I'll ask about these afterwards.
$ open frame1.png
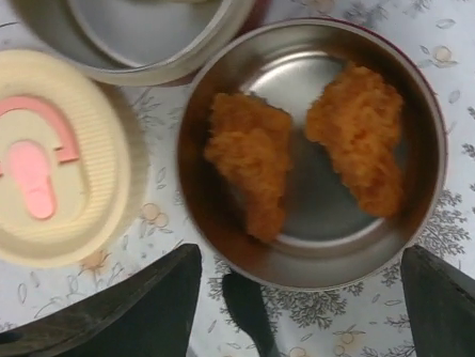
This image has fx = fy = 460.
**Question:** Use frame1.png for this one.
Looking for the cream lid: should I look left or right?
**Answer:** left

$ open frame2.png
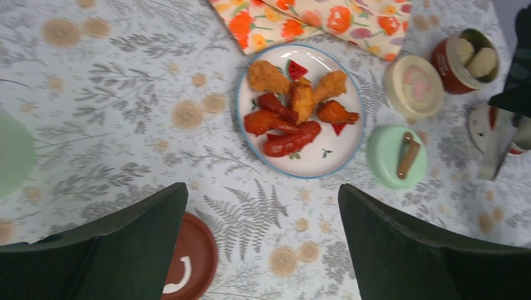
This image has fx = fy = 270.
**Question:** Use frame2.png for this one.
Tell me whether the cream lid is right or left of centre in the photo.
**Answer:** right

